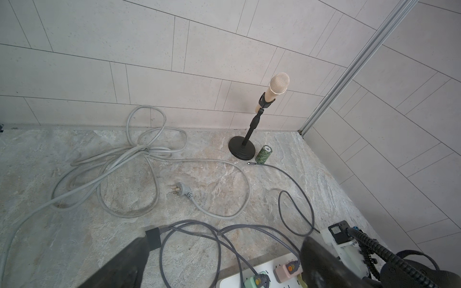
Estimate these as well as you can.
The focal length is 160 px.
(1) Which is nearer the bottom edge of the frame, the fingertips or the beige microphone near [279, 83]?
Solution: the fingertips
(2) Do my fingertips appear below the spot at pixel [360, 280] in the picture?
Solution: no
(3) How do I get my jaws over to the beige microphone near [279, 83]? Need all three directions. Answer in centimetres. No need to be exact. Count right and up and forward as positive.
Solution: +14, +5, +37
